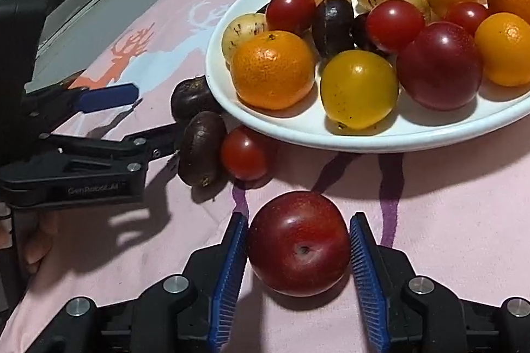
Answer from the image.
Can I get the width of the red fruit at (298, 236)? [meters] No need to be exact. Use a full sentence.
The estimated width of the red fruit at (298, 236) is 0.04 m.

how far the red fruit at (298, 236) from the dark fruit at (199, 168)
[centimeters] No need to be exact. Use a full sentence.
The distance of the red fruit at (298, 236) from the dark fruit at (199, 168) is about 8 cm.

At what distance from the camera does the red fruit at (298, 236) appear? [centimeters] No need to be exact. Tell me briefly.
The depth of the red fruit at (298, 236) is 11 cm.

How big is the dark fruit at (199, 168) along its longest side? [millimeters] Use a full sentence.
The longest visible dimension of the dark fruit at (199, 168) is 41 mm.

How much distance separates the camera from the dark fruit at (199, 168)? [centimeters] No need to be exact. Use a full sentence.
In camera coordinates, the dark fruit at (199, 168) has a depth of 16 cm.

